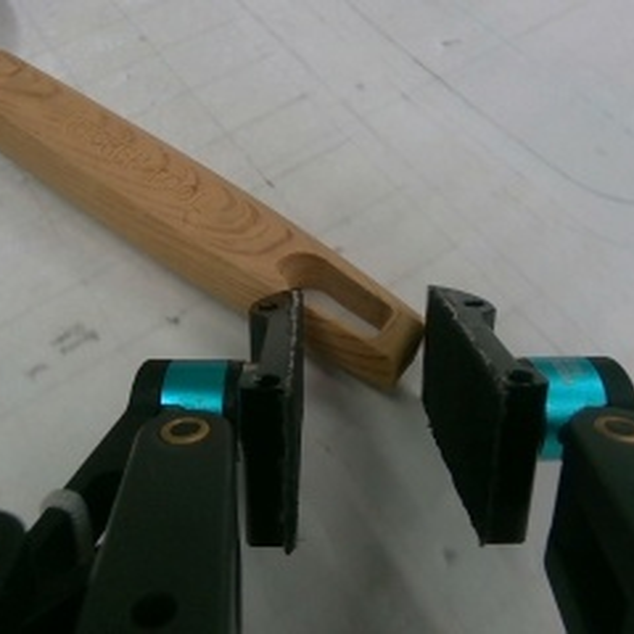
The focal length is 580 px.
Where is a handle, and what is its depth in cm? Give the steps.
Position in the image: (215, 233)
Edges: (153, 254), (206, 169)
Size in pixels = √((206 − 153)² + (254 − 169)²) = 100 px
Actual size ≈ 2.1 cm
Depth = focal length × actual size ÷ size in pixels = 580 × 2.1 ÷ 100 = 12.2 cm
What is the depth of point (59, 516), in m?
0.06
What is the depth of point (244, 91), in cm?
15.3
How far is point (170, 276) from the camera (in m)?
0.12
